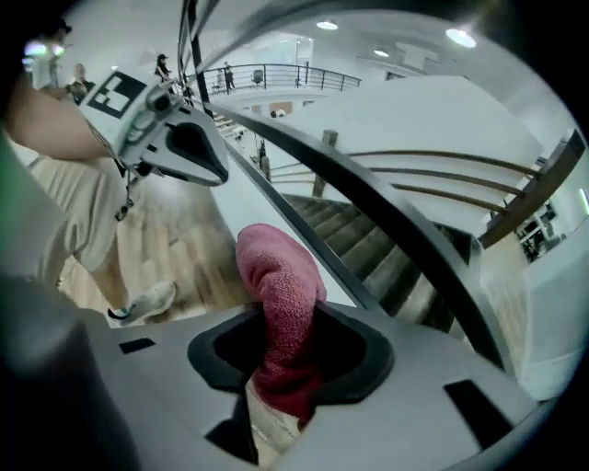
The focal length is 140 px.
In this picture, how far from the camera is the point at (213, 128)? Use centimeters. Number only.
15.0

Give the depth of the point at (192, 299) relative to the camera. Use centimeters. Number only.
46.0

Work out how far the point at (320, 196) is from the camera's viewpoint. Use centimeters. Number only.
254.7

Depth estimate for the point at (399, 132), please. Use centimeters. Number only.
100.1

Please report the distance between the lens and the point at (166, 248). Use centimeters. Number only.
57.1

Say the depth of the point at (376, 254). Use centimeters. Number only.
109.6

What is the depth value of the point at (411, 275)? Use centimeters. Number only.
83.3

